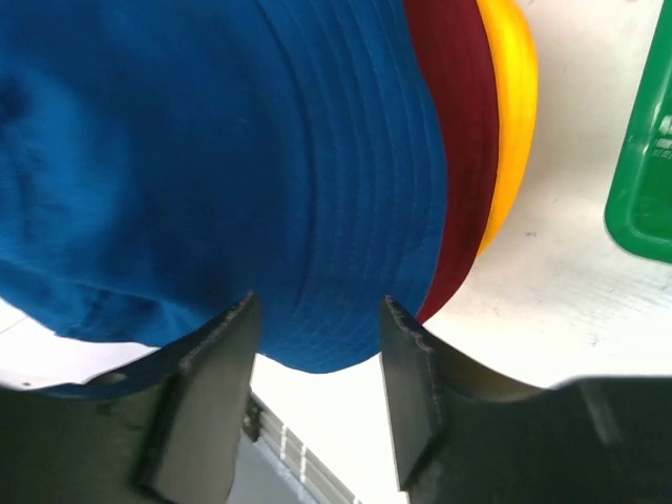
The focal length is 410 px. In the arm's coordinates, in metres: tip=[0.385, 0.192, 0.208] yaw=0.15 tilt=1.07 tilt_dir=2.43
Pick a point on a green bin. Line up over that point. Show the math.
Green bin: pixel (646, 179)
Spot straight below the gripper: (372, 292)
Gap right in the image ≈ 0.064 m
Gap up in the image ≈ 0.047 m
Image right, in the arm's axes = (cos(yaw), sin(yaw)) = (cos(0.15), sin(0.15)) = (0.989, 0.149)
Image up, in the arm's axes = (-sin(yaw), cos(yaw)) = (-0.149, 0.989)
Move = gap right · image right + gap up · image up = 0.064 · (0.989, 0.149) + 0.047 · (-0.149, 0.989) = (0.056, 0.056) m
New position = tip + move = (0.385, 0.192) + (0.056, 0.056) = (0.441, 0.248) m
Distance to move = √(0.056² + 0.056²) = 0.079 m
Already lined up (within 0.02 m)? 0.079 ≥ 0.02, so no
